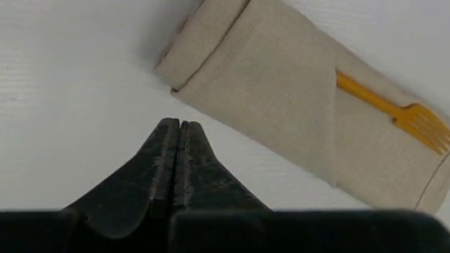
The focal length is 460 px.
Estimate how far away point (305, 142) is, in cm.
30.6
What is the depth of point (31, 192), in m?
0.30
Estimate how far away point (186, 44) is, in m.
0.27
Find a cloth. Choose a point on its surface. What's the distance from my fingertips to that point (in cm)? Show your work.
Where the fingertips would meet: at (180, 128), depth ≈ 14.9 cm
Cloth: at (246, 60), depth ≈ 27.2 cm
Forward = object depth − fingertip depth = 27.2 − 14.9 = 12.3 cm
Right of the fingertips ≈ 3.4 cm
Down from the fingertips ≈ -2.7 cm
Straight-line distance = √(forward² + right² + down²) = √(12.3² + 3.4² + (-2.7)²) = 13.0 cm
